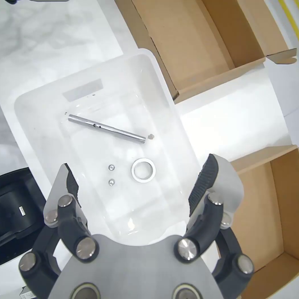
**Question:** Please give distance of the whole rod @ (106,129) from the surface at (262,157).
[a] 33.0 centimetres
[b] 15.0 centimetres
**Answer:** [a]

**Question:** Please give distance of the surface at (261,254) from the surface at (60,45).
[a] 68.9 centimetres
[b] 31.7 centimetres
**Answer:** [a]

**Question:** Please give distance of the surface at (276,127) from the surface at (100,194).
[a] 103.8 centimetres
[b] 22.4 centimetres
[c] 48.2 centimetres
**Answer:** [c]

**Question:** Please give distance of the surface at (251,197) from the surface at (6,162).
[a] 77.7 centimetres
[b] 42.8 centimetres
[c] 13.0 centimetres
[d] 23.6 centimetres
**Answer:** [a]

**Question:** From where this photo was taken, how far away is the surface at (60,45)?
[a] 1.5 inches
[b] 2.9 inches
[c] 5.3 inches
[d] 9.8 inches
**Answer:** [d]

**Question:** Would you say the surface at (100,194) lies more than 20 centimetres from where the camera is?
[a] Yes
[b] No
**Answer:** [a]

